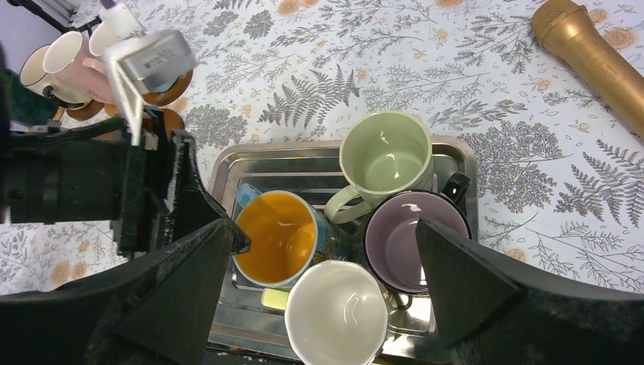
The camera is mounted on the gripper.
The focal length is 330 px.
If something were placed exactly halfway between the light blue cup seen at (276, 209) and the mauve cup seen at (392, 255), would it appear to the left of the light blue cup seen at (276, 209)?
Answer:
no
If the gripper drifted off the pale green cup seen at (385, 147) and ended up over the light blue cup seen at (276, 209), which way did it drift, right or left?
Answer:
left
